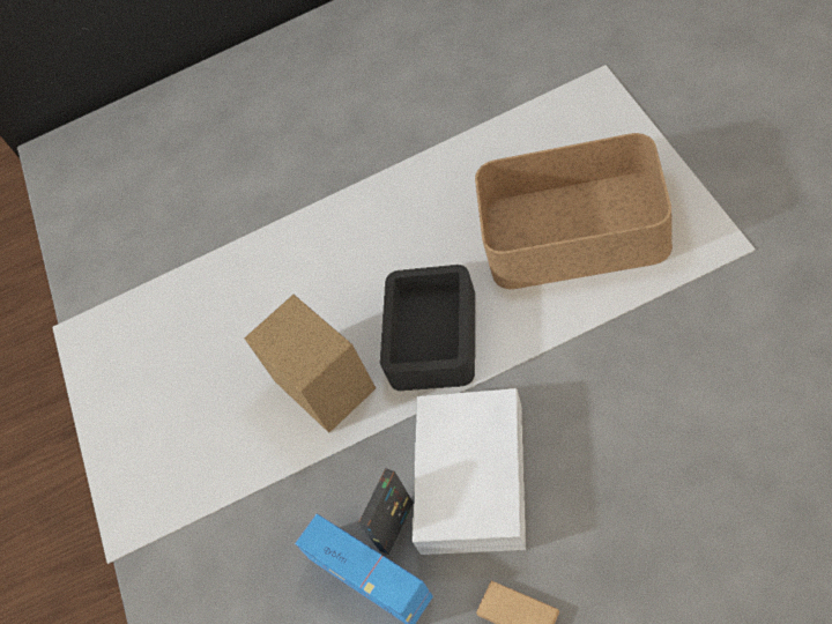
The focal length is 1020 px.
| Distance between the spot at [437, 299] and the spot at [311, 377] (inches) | 6 inches |
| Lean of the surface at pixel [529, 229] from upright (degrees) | 90° |
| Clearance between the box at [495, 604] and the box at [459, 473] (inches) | 1 inch |
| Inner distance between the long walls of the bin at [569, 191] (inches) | 4 inches |
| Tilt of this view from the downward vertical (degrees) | 35° |
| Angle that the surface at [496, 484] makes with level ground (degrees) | 0° |
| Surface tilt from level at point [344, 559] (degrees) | 0° |
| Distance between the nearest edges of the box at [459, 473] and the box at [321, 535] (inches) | 1 inch |
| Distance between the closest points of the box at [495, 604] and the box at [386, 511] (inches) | 4 inches |
